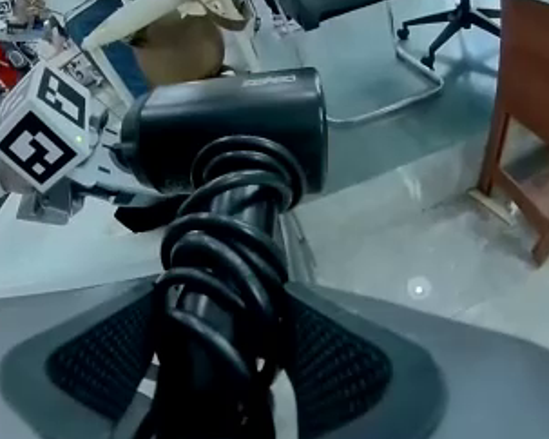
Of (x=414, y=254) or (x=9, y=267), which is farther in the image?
(x=414, y=254)

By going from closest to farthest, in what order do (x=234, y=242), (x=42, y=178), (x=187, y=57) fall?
(x=234, y=242), (x=42, y=178), (x=187, y=57)

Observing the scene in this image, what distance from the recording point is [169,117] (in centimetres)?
12.2

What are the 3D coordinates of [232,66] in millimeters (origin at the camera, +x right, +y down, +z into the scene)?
(-107, -426, 677)

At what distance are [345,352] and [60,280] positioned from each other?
397 mm

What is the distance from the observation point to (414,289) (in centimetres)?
92.2

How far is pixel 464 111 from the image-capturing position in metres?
0.877

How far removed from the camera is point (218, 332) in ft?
0.326

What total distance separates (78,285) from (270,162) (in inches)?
12.97

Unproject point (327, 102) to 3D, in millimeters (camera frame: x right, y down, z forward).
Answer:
(244, -497, 1125)

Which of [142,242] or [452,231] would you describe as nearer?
[142,242]

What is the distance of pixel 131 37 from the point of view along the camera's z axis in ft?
1.640

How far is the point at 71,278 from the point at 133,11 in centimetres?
51.2

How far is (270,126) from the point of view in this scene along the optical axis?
0.126 m

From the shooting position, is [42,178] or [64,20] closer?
[42,178]

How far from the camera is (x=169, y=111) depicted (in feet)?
0.399

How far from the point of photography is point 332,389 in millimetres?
91

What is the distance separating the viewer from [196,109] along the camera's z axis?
12.2 cm

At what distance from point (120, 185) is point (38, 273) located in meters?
0.279

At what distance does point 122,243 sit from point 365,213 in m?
0.809

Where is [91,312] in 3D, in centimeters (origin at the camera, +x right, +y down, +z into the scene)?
(-5.6, 3.3, 7.5)

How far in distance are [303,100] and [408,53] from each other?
4.779ft

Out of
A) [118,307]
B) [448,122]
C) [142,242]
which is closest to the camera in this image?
[118,307]
